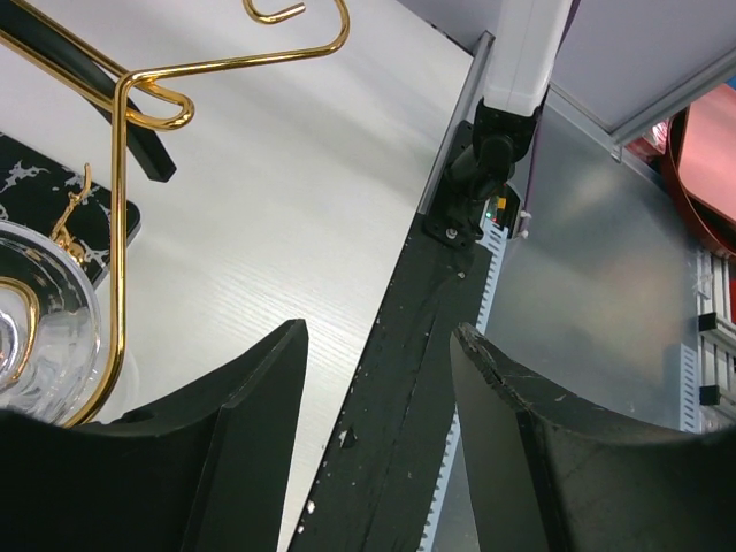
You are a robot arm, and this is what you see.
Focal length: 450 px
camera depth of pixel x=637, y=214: 737 mm
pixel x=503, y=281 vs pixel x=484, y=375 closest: pixel x=484, y=375
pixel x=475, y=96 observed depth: 662 mm
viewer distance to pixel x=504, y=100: 432 mm
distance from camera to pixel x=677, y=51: 626 mm
